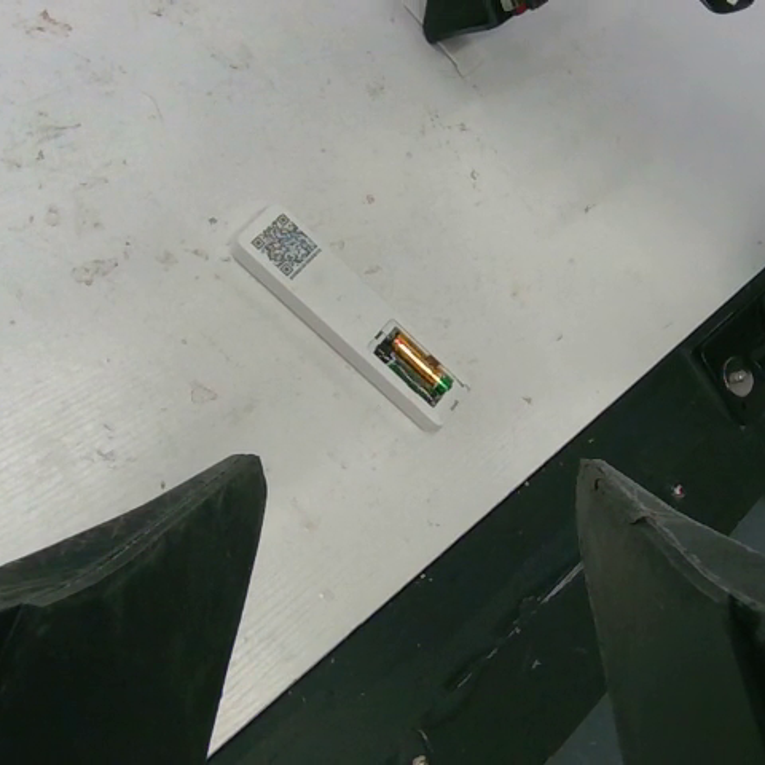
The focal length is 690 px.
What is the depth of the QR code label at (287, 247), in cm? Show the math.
True size ≈ 2.7 cm
Opposite edges: (268, 228), (305, 265)
Apparent size = √((305 - 268)² + (265 - 228)²) = 52 px
Distance from the camera = focal length · true size / apparent size = 690 · 2.7 / 52 = 35.8 cm
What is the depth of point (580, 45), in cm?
51.5
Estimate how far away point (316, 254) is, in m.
0.371
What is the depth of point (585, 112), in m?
0.505
